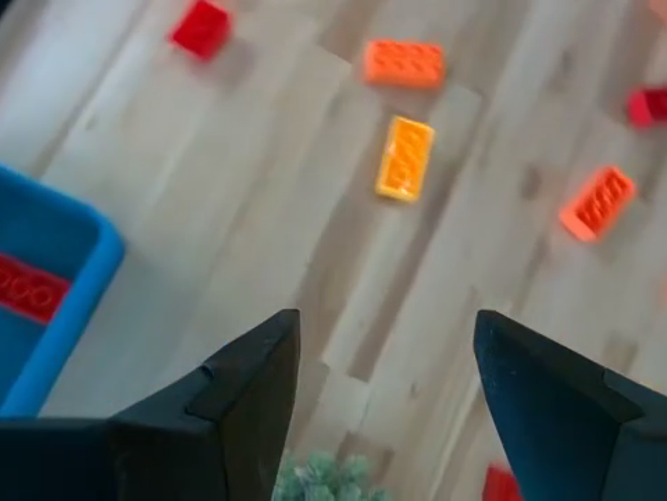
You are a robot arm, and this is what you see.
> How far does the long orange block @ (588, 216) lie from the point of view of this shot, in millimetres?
392 millimetres
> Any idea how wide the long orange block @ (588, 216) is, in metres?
0.038 metres
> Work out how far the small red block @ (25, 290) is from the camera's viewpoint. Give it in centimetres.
32.5 centimetres
